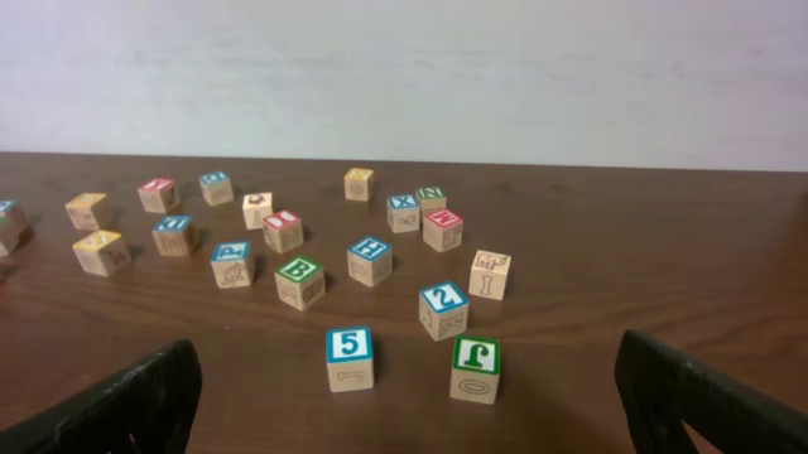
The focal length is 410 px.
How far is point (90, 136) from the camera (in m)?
0.638
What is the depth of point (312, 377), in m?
0.289
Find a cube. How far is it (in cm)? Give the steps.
Position in the image: (349, 344)
Edges: (348, 328), (351, 390)
Apparent size = sqrt((351 - 348)^2 + (390 - 328)^2) = 62 px
True size ≈ 4.1 cm
Depth = focal length * true size / apparent size = 410 * 4.1 / 62 = 27.1 cm
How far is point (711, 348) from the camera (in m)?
0.309
